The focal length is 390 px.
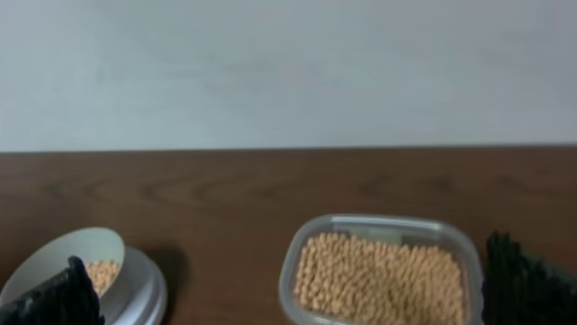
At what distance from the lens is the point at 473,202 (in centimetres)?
47.1

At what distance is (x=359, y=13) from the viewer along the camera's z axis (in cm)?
47.7

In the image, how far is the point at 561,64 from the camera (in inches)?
18.43

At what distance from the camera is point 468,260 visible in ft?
1.07

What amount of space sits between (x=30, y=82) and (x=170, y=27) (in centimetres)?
32.2

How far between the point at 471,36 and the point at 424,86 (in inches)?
3.21

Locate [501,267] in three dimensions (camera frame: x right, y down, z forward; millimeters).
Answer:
(46, 23, 86)

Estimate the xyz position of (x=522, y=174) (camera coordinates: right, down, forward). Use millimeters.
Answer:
(292, 15, 496)

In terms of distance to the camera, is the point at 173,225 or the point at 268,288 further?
the point at 173,225

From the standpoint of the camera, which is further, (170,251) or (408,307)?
(170,251)

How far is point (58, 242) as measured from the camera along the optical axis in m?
0.41

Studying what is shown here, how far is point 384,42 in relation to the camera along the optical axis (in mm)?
494

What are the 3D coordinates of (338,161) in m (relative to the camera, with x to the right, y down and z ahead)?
(0.073, -0.002, 0.581)

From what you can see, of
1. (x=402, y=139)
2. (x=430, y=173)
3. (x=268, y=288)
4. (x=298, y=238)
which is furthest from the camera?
(x=402, y=139)

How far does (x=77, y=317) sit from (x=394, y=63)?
48.5 centimetres

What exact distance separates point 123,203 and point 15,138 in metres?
0.38

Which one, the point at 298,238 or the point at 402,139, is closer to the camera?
the point at 298,238

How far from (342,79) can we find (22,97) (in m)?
0.59

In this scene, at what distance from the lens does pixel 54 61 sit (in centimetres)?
63.0

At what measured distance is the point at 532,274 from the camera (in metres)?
0.08

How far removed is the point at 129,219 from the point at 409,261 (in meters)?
0.39

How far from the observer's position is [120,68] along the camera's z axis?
60.8cm

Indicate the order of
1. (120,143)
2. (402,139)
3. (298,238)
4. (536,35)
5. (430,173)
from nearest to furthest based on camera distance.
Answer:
(298,238) → (536,35) → (430,173) → (402,139) → (120,143)
